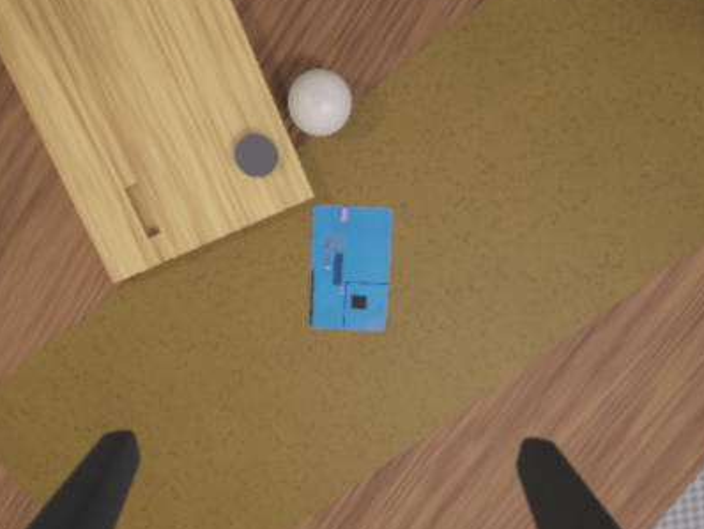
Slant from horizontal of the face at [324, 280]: 0 degrees
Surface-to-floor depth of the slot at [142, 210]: 1.0 cm
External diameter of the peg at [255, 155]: 2.7 cm
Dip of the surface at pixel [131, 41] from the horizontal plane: 0 degrees
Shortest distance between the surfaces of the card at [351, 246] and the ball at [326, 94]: 4.7 cm
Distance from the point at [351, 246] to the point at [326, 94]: 10.3 cm
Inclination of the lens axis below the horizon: 83 degrees
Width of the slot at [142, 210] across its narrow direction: 1.0 cm
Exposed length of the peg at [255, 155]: 0.8 cm
